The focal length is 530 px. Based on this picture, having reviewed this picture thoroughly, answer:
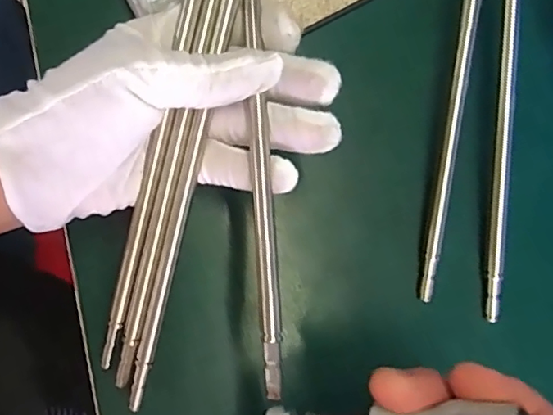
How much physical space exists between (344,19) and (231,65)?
0.092 m

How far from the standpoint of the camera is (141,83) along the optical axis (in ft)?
0.617

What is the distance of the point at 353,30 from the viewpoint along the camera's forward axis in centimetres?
27.1

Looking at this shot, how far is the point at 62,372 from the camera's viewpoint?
0.310 metres

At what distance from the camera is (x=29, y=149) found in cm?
18.3

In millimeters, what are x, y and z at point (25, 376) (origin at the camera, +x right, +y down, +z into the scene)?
(-150, 100, 303)

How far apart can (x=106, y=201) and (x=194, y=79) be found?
6.2 cm

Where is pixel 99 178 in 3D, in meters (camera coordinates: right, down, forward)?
(-0.070, -0.012, 0.199)

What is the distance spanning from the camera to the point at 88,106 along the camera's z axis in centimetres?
18.1

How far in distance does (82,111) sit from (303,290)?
0.437ft

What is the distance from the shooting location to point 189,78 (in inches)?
7.81

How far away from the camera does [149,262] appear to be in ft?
0.746

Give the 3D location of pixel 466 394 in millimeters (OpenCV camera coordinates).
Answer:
(56, 57, 181)

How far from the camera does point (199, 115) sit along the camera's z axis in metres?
0.216

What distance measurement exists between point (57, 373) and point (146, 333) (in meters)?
0.120

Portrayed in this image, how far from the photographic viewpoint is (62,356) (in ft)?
1.020
